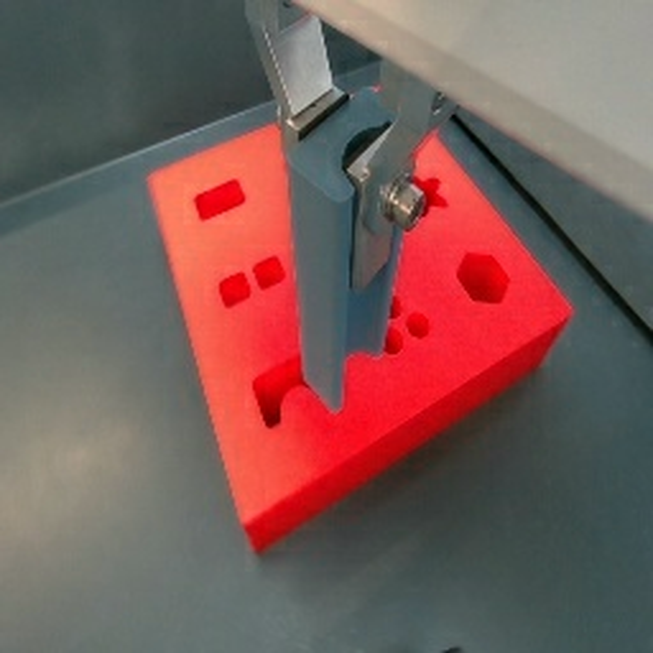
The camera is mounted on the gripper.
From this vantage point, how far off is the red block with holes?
Approx. 10 inches
